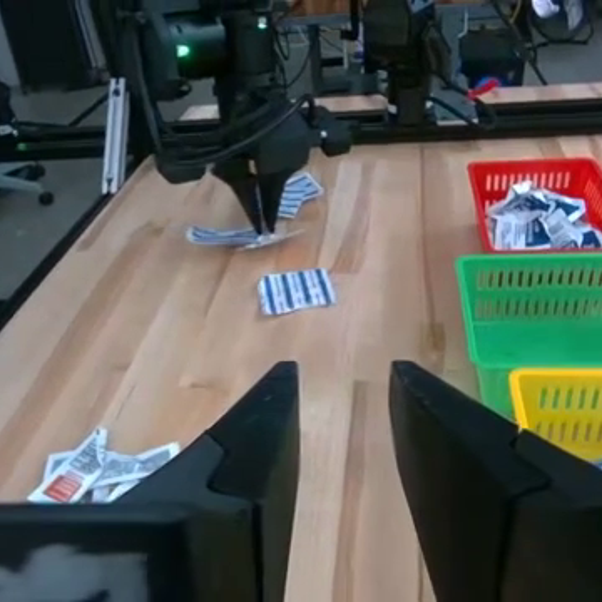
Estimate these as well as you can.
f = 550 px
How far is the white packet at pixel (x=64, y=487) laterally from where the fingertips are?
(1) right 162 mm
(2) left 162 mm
2
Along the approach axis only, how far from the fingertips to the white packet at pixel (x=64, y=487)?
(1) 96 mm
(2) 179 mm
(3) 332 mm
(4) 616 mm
2
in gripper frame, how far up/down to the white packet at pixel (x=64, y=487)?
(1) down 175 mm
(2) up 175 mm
1
